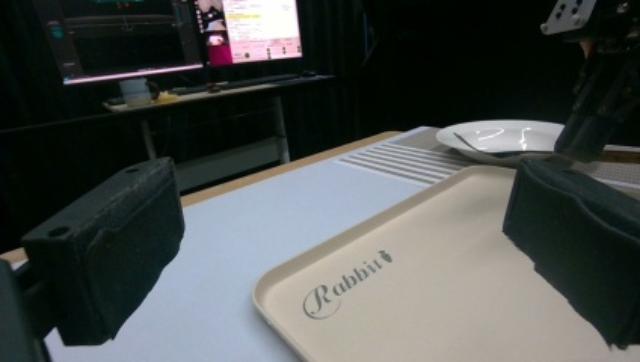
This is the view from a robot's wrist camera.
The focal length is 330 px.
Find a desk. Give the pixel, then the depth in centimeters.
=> [200, 97], 127.8 cm
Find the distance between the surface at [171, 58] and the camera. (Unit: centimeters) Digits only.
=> 152.5
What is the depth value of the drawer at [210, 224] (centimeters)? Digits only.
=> Drawer not visible
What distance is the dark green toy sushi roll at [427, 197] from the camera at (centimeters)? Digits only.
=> Not found
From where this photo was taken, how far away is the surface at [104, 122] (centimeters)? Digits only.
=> 108.0
